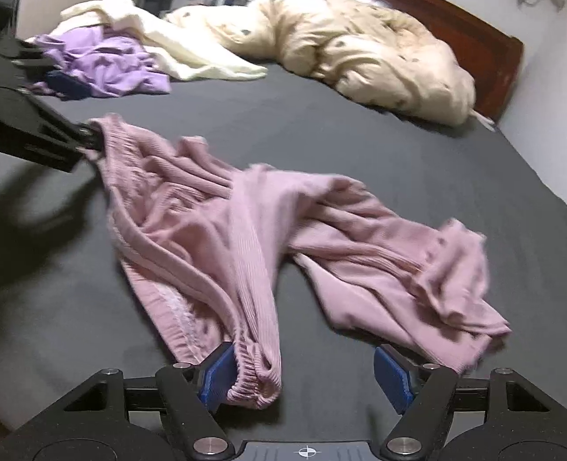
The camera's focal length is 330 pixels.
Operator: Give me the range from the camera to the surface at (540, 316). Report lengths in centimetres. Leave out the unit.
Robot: 28.5
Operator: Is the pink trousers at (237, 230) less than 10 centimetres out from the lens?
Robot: No.
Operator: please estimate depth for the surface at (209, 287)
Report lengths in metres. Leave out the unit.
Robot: 0.160
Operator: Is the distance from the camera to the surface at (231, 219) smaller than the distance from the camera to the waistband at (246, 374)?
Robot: No.
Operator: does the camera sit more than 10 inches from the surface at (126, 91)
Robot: Yes.
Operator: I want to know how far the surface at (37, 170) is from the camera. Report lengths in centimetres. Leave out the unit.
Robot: 24.0
